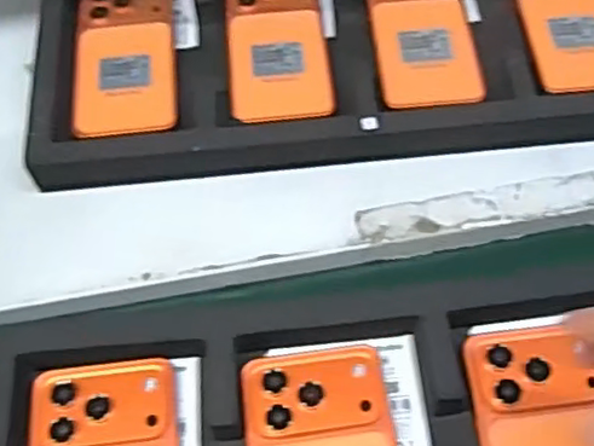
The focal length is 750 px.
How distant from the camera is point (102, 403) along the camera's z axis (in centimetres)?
39.2

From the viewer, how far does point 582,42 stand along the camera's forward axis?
59.0cm

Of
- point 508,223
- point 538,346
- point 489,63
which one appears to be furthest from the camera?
point 489,63

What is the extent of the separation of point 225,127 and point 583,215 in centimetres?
25.9

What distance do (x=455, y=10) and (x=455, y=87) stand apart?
0.082m

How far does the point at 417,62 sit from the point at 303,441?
1.076ft

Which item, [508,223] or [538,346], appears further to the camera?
[508,223]

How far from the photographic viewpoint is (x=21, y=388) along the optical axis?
1.294 feet

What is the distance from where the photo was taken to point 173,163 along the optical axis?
21.10 inches

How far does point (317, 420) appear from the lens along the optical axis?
38.1 cm

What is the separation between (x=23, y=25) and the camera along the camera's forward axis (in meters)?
0.680

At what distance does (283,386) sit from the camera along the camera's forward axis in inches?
15.40

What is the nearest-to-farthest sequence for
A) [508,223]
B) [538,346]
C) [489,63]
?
[538,346] → [508,223] → [489,63]

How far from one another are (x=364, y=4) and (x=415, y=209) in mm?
193

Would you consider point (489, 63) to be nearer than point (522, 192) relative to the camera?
No

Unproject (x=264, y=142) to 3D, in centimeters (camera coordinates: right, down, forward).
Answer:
(-2.2, -5.4, 53.5)

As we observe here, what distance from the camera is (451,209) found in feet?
1.735

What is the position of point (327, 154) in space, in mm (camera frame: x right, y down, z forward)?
(22, -47, 540)

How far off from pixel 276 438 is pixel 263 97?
0.282 meters

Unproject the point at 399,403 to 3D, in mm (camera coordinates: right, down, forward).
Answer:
(56, 98, 395)

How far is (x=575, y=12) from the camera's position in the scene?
61.0 cm

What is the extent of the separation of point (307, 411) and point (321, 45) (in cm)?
32.5
